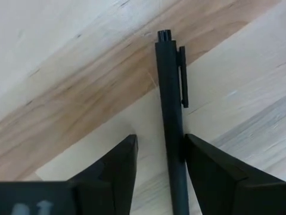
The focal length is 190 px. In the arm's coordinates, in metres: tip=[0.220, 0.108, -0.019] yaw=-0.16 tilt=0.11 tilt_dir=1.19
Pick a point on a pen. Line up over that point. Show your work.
Pen: pixel (171, 119)
Where the gripper would land: (159, 143)
Error right in the picture ≈ 0.004 m
Error up in the picture ≈ 0.017 m
Picture right, in the arm's axes = (cos(yaw), sin(yaw)) = (cos(-0.16), sin(-0.16)) = (0.987, -0.159)
Picture up, in the arm's axes = (-sin(yaw), cos(yaw)) = (0.159, 0.987)
Move = error right × picture right + error up × picture up = 0.004 × (0.987, -0.159) + 0.017 × (0.159, 0.987) = (0.007, 0.016) m
Goal = tip + move = (0.220, 0.108) + (0.007, 0.016) = (0.227, 0.124) m
Length of the move = √(0.007² + 0.016²) = 0.017 m
Lined up before moving (within 0.02 m)? 0.017 < 0.02, so yes
